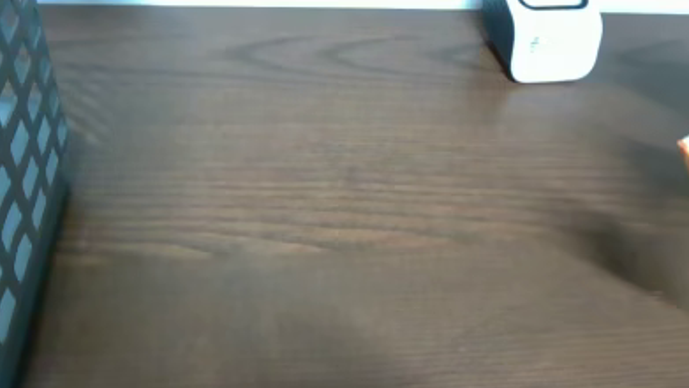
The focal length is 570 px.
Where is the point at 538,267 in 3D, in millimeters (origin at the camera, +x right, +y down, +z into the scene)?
(130, 49, 371)

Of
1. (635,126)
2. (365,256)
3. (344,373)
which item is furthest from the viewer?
(635,126)

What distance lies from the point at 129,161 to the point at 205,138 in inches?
2.24

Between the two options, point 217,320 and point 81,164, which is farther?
point 81,164

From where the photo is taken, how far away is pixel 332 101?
49.6 cm

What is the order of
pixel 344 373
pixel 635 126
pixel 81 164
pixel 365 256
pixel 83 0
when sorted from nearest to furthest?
pixel 344 373 < pixel 365 256 < pixel 81 164 < pixel 635 126 < pixel 83 0

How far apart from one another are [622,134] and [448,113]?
15.3 cm

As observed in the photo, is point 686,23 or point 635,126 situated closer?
point 635,126

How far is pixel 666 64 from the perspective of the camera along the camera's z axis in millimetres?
570

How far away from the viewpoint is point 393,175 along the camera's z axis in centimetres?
43.1

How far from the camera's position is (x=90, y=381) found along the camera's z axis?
30.5 centimetres

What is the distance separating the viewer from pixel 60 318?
1.092 ft

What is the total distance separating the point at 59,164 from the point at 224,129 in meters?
0.124

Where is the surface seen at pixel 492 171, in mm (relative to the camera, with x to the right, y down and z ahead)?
(115, -17, 439)

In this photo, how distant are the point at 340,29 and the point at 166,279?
1.096 ft

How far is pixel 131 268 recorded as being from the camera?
1.180 feet

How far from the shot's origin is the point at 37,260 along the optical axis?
1.093 feet

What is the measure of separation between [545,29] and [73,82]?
40.1 cm

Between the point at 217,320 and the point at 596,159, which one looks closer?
the point at 217,320

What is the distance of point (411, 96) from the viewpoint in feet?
1.665

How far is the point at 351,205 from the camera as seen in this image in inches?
15.98

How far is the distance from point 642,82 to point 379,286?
369 millimetres

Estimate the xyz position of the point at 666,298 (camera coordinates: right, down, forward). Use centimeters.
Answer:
(21.3, 6.9, 35.5)
